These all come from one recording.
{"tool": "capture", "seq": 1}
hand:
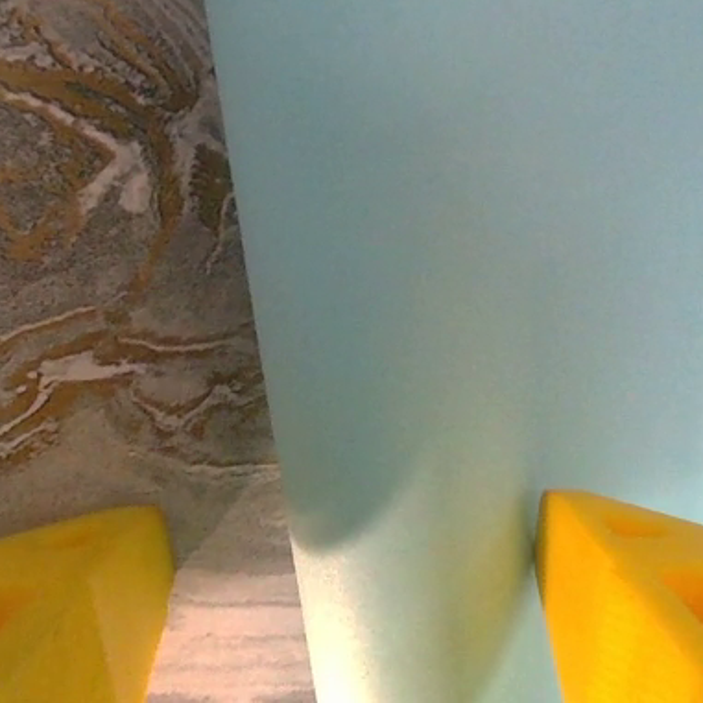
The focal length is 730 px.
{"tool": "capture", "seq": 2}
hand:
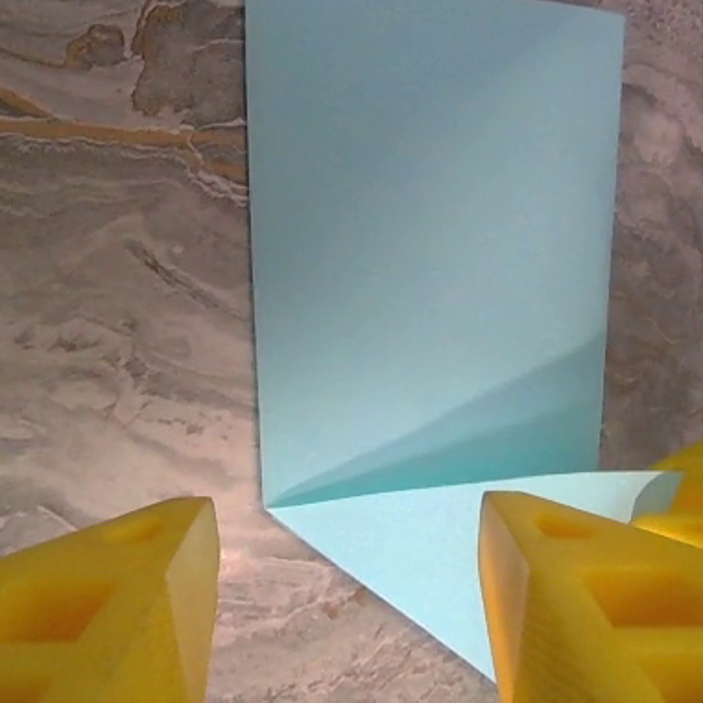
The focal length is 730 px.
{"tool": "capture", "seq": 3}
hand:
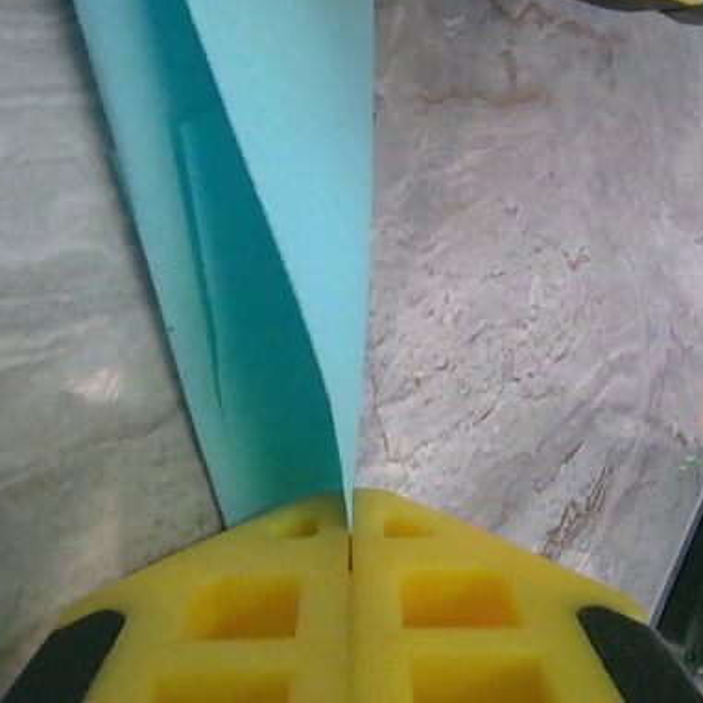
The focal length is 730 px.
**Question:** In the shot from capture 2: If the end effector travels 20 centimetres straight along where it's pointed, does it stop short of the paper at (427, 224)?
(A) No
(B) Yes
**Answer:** (A) No

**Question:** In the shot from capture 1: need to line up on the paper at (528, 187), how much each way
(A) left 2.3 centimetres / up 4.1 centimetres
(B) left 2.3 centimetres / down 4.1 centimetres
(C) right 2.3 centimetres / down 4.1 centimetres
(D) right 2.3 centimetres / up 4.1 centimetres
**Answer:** (D) right 2.3 centimetres / up 4.1 centimetres

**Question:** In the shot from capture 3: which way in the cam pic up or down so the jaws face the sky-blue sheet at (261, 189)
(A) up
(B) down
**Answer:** (A) up

